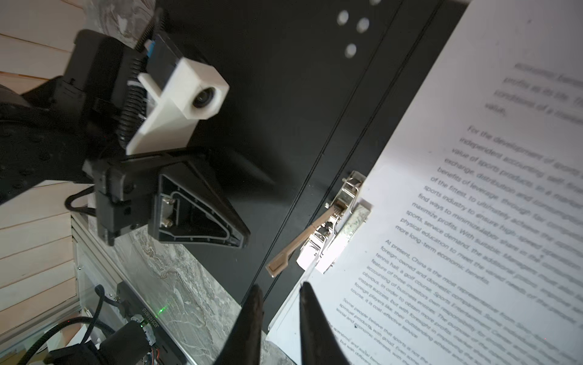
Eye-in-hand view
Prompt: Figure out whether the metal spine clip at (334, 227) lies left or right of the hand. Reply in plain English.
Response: To center on the metal spine clip at (334, 227), the arm must translate right.

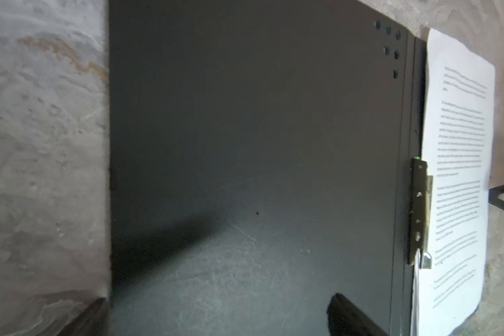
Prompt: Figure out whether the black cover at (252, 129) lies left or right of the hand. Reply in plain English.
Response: To center on the black cover at (252, 129), the arm must translate right.

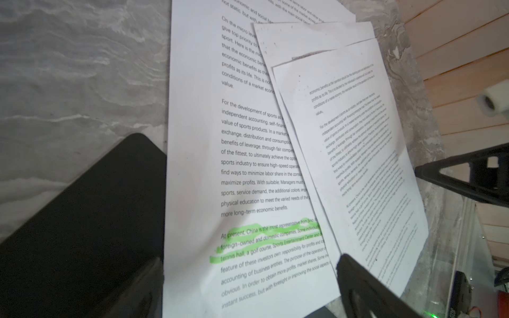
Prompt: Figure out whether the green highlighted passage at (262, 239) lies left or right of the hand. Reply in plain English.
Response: To center on the green highlighted passage at (262, 239), the arm must translate right.

